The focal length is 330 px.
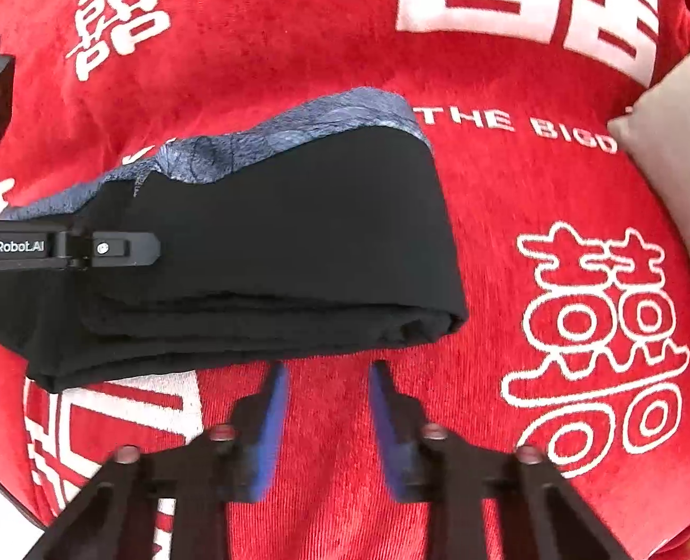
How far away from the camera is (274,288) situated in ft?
0.452

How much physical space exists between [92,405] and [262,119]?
0.303 metres

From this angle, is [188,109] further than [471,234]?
Yes

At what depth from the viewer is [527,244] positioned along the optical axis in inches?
8.12

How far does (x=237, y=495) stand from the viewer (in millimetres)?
62

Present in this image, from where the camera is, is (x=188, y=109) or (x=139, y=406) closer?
(x=139, y=406)

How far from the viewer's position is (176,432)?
0.174 m

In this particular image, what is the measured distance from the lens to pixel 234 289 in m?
0.138

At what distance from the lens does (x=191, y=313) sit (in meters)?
0.147

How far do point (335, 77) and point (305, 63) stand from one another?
3.4cm

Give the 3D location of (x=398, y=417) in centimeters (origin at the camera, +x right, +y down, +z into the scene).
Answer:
(1.5, 3.8, 8.4)

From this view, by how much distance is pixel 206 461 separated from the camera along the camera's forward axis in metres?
0.063

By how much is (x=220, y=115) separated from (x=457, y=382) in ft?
1.110

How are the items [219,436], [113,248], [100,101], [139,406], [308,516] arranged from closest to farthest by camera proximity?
[219,436] < [113,248] < [308,516] < [139,406] < [100,101]

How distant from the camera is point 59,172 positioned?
1.067 feet

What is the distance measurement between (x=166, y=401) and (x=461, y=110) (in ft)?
1.139

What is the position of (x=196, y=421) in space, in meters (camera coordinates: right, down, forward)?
(-0.094, 0.090, 0.177)

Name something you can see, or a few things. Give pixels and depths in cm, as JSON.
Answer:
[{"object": "red cloth", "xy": [546, 193], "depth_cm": 22.5}, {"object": "folded pants", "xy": [282, 246], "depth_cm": 14.4}]
